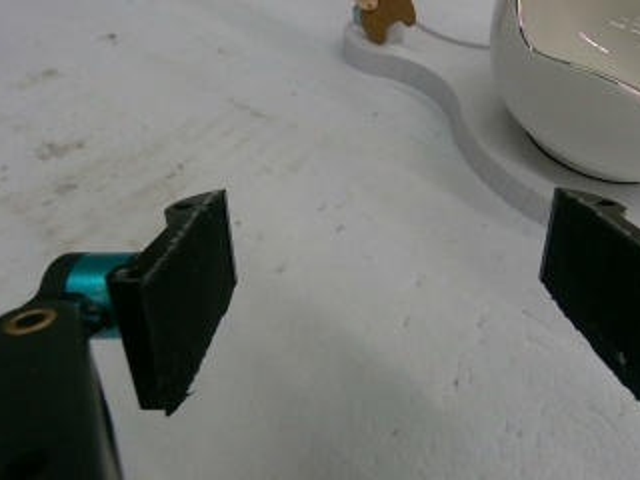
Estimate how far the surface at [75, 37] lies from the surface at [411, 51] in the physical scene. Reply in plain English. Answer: Straight-line distance, the surface at [411, 51] to the surface at [75, 37]: 22.1 cm.
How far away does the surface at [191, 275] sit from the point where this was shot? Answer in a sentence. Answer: In this image, the depth of the surface at [191, 275] is roughly 9.0 cm.
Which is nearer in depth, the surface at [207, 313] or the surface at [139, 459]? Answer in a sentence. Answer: Looking at the surface at [207, 313] and the surface at [139, 459], the camera sits closer to the surface at [207, 313].
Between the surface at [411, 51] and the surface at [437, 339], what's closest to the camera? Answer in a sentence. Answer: In this photo, of the surface at [411, 51] and the surface at [437, 339], the one closer to the camera is the surface at [437, 339].
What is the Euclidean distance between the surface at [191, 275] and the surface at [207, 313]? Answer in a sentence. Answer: The distance of the surface at [191, 275] from the surface at [207, 313] is about 1.1 cm.
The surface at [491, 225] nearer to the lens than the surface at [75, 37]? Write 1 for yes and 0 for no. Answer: 1
